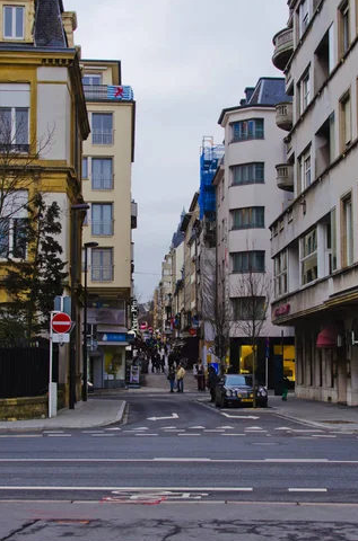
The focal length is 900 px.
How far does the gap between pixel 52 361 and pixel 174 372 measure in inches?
1192

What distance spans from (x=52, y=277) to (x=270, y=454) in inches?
698

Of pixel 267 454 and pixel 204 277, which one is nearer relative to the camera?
pixel 267 454

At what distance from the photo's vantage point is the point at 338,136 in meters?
33.6

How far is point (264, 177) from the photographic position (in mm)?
64769

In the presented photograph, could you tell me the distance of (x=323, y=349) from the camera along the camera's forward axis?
134 feet

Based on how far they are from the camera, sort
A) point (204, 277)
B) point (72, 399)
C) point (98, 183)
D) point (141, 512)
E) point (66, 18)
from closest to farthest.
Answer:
point (141, 512) → point (72, 399) → point (66, 18) → point (98, 183) → point (204, 277)

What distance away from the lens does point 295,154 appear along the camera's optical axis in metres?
43.9

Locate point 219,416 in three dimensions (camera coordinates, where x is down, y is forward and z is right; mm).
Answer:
(4816, 29708, 1339)

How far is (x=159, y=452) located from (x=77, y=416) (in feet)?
39.7

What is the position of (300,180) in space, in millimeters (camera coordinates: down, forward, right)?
(-4245, 42746, 5768)

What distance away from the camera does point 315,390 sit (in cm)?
4305

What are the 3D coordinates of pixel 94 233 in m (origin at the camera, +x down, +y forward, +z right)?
(-2.42, 59.83, -5.60)

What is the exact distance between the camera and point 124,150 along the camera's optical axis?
60.8 m

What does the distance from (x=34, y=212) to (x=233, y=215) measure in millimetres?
36011

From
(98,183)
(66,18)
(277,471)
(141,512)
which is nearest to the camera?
(141,512)

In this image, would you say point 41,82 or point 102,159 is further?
point 102,159

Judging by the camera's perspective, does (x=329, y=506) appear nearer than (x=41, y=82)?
Yes

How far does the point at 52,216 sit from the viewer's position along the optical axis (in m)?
32.2

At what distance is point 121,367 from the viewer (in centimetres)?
6272

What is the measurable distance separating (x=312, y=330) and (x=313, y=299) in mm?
6432

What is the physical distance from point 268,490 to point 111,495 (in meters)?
1.97

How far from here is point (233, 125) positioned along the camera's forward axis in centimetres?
6664
